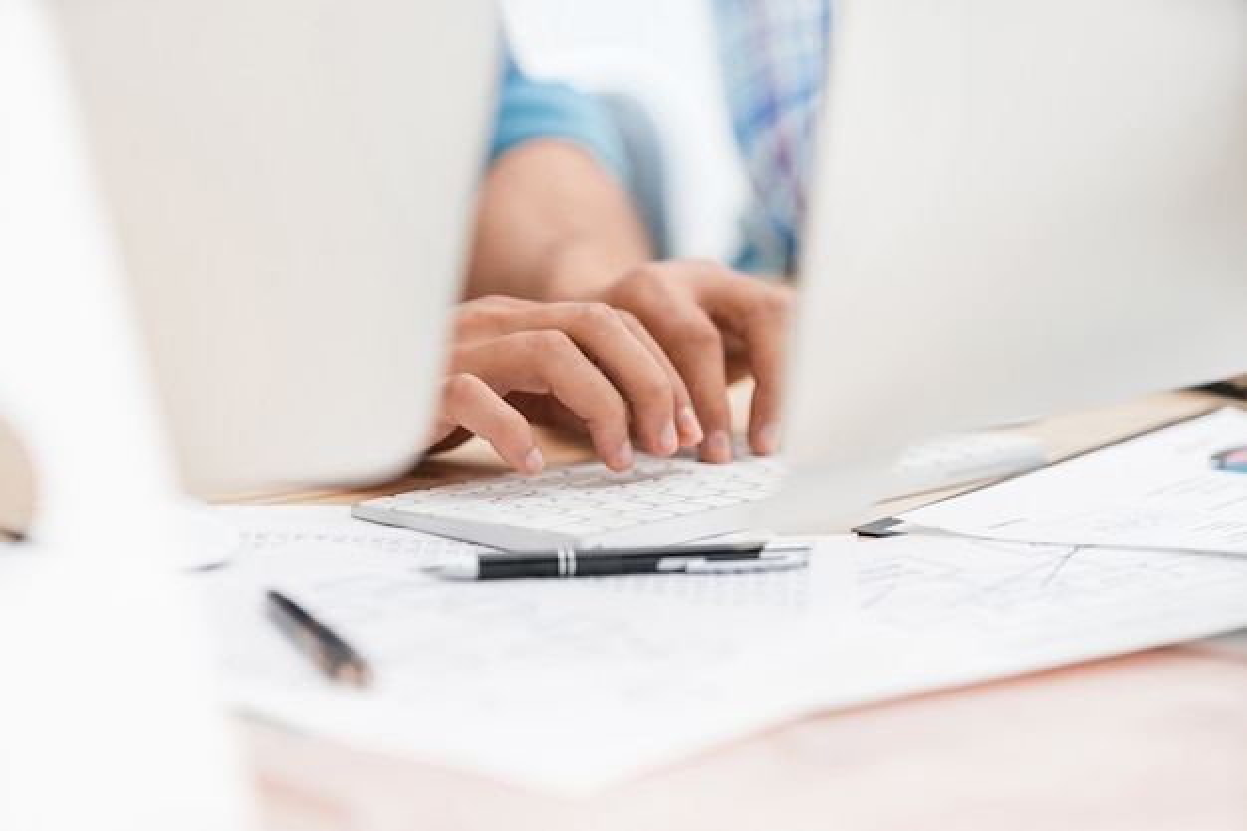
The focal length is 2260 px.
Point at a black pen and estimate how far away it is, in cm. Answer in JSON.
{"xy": [624, 562], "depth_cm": 80.3}
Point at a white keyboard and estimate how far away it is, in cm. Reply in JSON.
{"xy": [662, 499], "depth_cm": 91.5}
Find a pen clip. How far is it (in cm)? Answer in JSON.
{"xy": [734, 564], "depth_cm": 80.9}
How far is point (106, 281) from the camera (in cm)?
66.5
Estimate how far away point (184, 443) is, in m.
0.712
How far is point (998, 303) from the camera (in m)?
0.758
